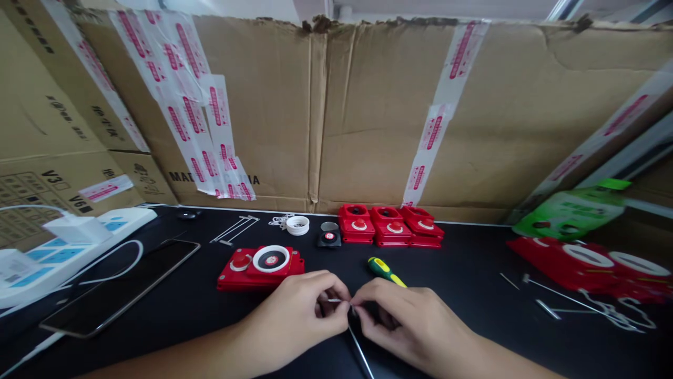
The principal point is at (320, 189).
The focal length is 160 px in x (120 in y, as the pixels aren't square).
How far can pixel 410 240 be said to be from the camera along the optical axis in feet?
1.195

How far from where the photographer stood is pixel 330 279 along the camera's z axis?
0.689 feet

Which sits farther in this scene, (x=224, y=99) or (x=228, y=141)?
(x=228, y=141)

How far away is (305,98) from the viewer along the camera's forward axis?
1.001ft

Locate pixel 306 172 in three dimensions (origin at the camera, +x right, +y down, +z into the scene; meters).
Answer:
(-0.035, -0.054, 0.404)

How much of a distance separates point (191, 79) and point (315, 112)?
8.80 inches

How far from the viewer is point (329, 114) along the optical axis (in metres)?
0.328

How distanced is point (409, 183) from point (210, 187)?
0.516 meters

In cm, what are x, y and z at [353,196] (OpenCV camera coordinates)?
(9.0, 2.8, 44.7)

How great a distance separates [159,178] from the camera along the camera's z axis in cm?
41.0

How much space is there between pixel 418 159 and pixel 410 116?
0.407 ft

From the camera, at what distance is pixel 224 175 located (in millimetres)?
410

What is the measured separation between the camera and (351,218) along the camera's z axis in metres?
0.386

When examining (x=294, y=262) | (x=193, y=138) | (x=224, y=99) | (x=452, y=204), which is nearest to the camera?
(x=294, y=262)

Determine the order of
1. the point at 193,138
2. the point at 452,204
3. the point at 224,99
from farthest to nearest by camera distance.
1. the point at 452,204
2. the point at 193,138
3. the point at 224,99

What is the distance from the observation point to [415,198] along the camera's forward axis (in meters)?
0.441

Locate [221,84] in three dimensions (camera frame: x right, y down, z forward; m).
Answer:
(-0.176, -0.245, 0.292)

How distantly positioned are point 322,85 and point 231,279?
0.442m

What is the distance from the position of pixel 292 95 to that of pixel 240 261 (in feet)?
1.267

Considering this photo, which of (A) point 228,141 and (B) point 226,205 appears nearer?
(A) point 228,141

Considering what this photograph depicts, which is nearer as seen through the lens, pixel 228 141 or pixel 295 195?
pixel 228 141

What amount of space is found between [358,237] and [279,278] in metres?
0.195

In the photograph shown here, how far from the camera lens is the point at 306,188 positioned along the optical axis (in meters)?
0.432
